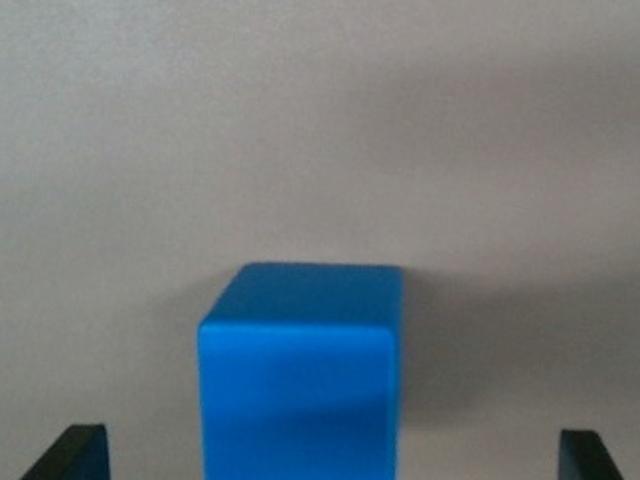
How far away from the viewer does the blue block at (x=303, y=378) sit (cm)? No need to be exact.
Around 19 cm.
What's the range from the camera to the spot at (x=42, y=81) (cm)? No need to be exact.
That's 23 cm.
Tell me if the spot at (x=354, y=232) is nearer to the camera than 50 cm.
Yes
I'd like to know the distance between the spot at (x=354, y=111) and the blue block at (x=303, y=378). (Unit: cm) No need to be exact.
That's roughly 8 cm.
